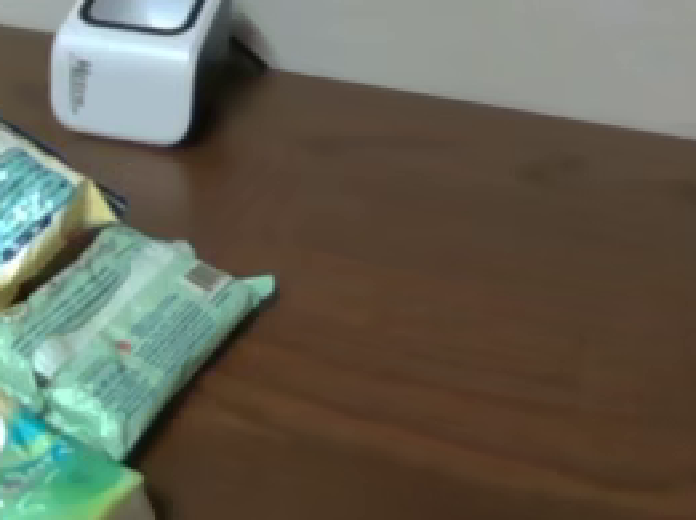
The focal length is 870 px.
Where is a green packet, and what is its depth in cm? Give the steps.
Location: (97, 348)
Opposite edges: (55, 278), (176, 387)
Span in the image = sqrt((176 - 55)**2 + (387 - 278)**2) = 163 px
Physical span ~ 6.5 cm
Distance from the camera = focal length * physical span / span in the image = 870 * 6.5 / 163 = 34.7 cm
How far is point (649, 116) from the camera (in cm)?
57.1
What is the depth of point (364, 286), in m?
0.408
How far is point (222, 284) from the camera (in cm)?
36.4
